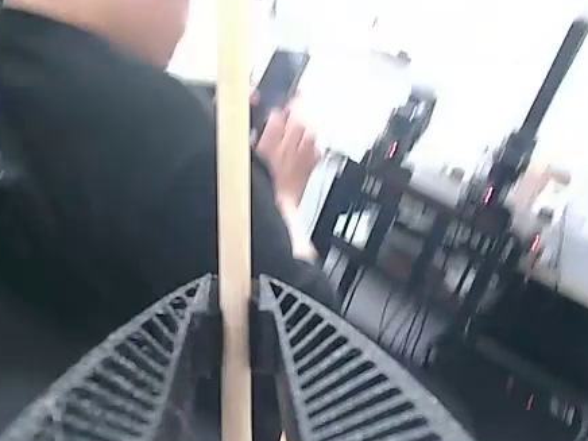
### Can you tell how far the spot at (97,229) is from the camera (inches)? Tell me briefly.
16.6 inches.

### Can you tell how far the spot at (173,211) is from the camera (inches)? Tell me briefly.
16.6 inches.

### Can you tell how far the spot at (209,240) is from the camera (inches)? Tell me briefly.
16.8 inches.

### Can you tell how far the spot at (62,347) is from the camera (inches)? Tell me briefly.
17.9 inches.

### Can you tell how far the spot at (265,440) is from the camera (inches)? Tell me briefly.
17.7 inches.

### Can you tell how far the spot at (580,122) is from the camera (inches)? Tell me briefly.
73.6 inches.

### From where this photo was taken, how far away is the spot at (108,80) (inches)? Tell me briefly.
16.9 inches or so.

